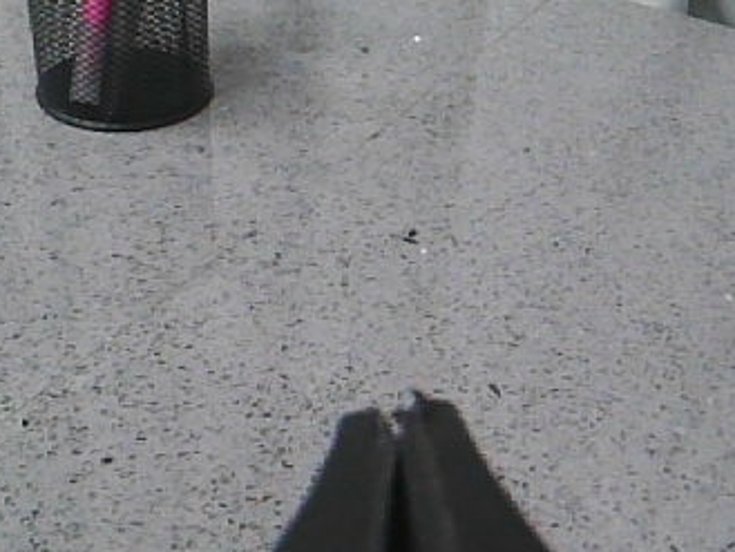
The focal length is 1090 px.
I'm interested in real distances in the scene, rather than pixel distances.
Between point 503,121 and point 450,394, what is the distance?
0.193m

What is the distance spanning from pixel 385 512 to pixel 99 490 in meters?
0.256

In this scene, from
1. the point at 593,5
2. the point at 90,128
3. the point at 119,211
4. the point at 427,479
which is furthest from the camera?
the point at 593,5

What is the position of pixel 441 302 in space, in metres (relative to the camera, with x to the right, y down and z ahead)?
(0.028, 0.010, 0.408)

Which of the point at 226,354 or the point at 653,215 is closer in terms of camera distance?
the point at 226,354

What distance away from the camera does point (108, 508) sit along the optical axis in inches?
12.82

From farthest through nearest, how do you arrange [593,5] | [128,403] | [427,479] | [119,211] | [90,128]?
[593,5]
[90,128]
[119,211]
[128,403]
[427,479]

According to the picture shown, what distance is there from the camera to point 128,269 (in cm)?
41.4

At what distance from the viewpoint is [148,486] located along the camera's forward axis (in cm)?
33.3

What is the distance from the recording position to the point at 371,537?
8.7 centimetres

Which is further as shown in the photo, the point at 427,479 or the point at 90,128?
the point at 90,128

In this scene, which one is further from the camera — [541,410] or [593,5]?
[593,5]

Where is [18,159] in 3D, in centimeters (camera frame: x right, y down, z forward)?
(-14.8, -5.0, 47.0)

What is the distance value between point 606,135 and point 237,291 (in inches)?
8.16

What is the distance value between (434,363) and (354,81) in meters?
0.209

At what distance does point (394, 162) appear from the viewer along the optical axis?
486 millimetres

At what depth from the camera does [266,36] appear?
0.580 m

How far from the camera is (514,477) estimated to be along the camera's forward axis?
0.343 m

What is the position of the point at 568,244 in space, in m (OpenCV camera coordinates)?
(0.082, -0.013, 0.443)

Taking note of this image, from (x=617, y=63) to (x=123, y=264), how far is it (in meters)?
0.296

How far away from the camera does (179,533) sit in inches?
12.62

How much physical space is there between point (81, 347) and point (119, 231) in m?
0.068

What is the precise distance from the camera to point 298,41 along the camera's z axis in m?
0.577
